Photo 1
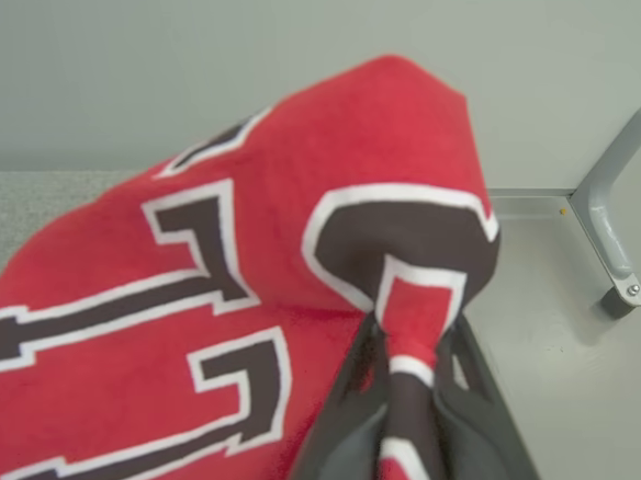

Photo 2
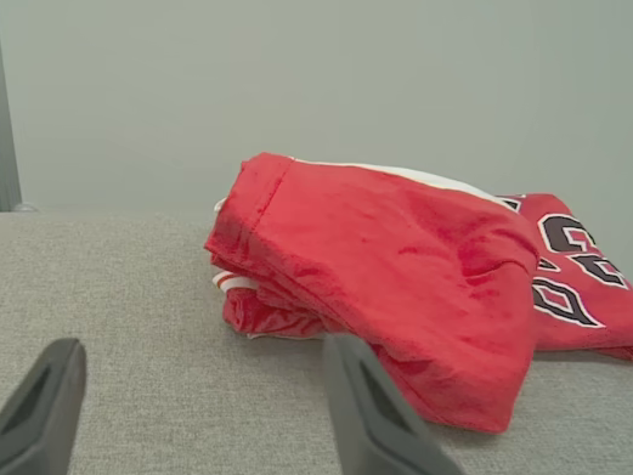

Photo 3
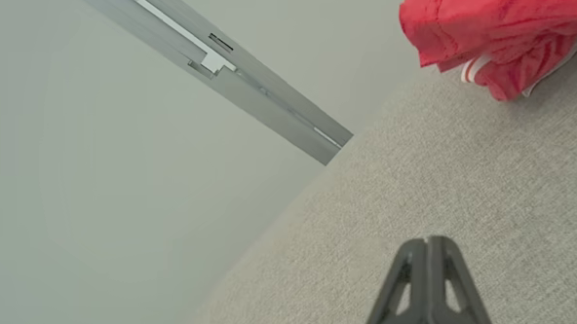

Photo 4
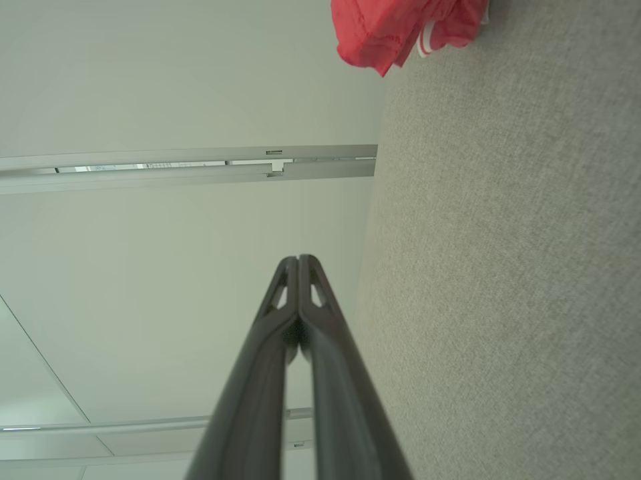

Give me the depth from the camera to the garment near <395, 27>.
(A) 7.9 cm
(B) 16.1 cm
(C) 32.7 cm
B
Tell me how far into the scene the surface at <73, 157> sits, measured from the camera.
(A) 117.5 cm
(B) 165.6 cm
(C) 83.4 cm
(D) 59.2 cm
D
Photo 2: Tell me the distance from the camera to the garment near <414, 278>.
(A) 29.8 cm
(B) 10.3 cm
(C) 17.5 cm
A
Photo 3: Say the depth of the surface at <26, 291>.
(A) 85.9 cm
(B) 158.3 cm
A
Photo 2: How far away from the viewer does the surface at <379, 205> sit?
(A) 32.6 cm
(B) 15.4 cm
A
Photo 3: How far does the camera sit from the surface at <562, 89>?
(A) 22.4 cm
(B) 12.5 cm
A
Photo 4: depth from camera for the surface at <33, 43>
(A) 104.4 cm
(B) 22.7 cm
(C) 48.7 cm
C
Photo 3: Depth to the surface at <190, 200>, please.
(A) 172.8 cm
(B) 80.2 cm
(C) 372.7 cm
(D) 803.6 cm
B
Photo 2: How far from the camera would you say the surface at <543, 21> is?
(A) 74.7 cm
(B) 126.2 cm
A
